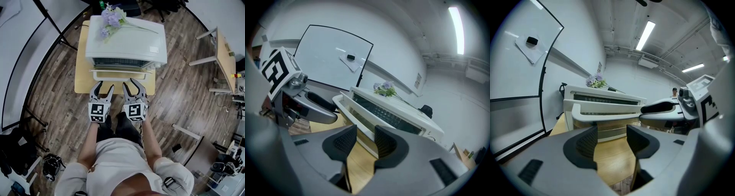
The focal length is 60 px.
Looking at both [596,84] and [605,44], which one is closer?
[596,84]

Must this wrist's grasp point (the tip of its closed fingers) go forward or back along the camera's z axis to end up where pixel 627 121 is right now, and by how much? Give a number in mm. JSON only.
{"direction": "forward", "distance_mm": 29}

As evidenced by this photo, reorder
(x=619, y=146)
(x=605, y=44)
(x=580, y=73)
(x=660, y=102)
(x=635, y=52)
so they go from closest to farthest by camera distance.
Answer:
(x=660, y=102) < (x=619, y=146) < (x=580, y=73) < (x=605, y=44) < (x=635, y=52)

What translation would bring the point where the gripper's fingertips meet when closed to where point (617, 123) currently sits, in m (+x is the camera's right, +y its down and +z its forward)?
(0.006, 0.010, 0.023)

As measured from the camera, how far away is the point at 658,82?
285.8cm

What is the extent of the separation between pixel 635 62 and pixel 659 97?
2475 millimetres

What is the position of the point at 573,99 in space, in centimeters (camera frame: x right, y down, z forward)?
(-12.8, 0.6, 17.2)

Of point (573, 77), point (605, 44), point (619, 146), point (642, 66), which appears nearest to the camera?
point (619, 146)

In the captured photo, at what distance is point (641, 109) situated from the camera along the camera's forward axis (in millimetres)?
167

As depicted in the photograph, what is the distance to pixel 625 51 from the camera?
7.616ft

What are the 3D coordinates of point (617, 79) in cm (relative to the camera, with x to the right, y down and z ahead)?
(27.9, -95.7, 302.6)

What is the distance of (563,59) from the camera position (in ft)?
2.501

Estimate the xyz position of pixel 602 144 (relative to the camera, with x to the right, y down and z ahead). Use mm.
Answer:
(-51, 243, 252)

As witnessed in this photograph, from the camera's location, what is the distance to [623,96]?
0.810 ft

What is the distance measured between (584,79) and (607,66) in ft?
6.142

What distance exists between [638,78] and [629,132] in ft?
11.017

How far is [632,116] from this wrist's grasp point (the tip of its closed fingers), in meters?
0.050

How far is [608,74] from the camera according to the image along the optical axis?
304.7 cm

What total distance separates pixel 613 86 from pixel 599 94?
9.594 feet

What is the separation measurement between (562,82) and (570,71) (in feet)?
1.004

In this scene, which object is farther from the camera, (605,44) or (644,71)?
(644,71)

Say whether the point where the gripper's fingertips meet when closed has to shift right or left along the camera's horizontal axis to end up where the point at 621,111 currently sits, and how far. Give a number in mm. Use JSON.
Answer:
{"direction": "right", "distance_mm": 22}

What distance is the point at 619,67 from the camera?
9.756 feet

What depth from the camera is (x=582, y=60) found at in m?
1.142

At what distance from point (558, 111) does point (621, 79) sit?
290.7cm

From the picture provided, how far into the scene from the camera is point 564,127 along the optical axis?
28.3 cm
